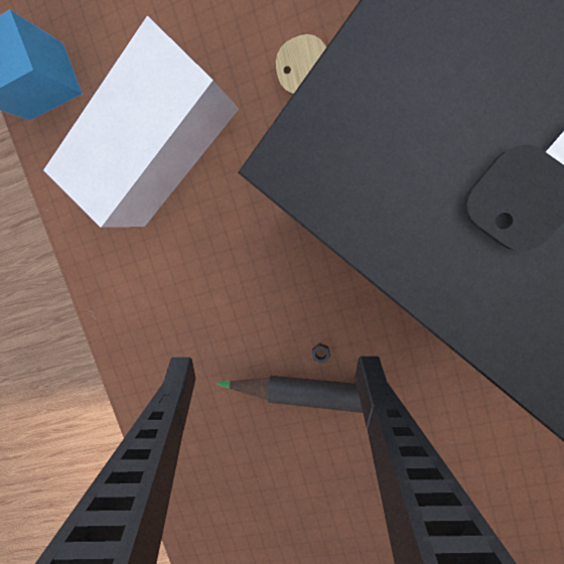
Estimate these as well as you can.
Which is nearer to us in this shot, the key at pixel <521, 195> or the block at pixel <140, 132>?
the key

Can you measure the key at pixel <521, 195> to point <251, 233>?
around 0.140 m

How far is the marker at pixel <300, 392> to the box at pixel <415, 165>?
around 0.142 m

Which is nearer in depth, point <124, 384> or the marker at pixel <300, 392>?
the marker at pixel <300, 392>

